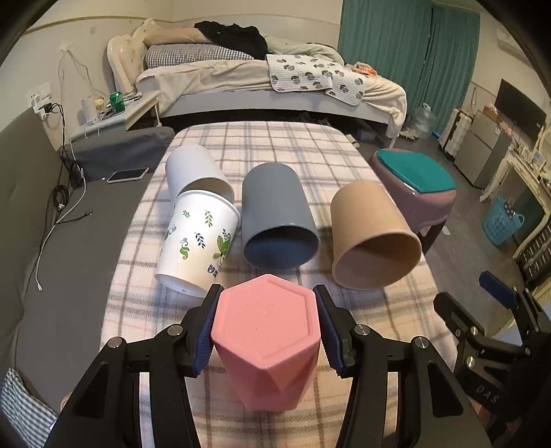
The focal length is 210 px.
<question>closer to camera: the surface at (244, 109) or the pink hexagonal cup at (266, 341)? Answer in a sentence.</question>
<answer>Out of the surface at (244, 109) and the pink hexagonal cup at (266, 341), closest to the camera is the pink hexagonal cup at (266, 341).</answer>
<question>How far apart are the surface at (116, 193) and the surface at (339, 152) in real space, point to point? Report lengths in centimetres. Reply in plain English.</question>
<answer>Straight-line distance, the surface at (116, 193) to the surface at (339, 152): 66.8 centimetres.</answer>
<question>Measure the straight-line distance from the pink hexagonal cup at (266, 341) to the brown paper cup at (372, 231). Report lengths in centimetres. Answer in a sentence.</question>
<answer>The pink hexagonal cup at (266, 341) and the brown paper cup at (372, 231) sit about 11.7 centimetres from each other.</answer>
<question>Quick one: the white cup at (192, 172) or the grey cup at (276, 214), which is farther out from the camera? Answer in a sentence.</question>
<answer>When the grey cup at (276, 214) and the white cup at (192, 172) are compared by camera distance, the farther is the white cup.</answer>
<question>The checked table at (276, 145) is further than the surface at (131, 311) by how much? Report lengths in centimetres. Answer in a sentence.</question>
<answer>Taking the surface at (131, 311) as the reference, the checked table at (276, 145) is farther away by 20.7 centimetres.</answer>
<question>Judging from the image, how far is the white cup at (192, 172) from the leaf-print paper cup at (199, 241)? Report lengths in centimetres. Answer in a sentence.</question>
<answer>The distance separating the white cup at (192, 172) and the leaf-print paper cup at (199, 241) is roughly 8.3 centimetres.</answer>
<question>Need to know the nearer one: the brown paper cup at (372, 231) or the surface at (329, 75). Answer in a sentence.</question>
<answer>Between the brown paper cup at (372, 231) and the surface at (329, 75), the one that comes first in depth is the brown paper cup at (372, 231).</answer>
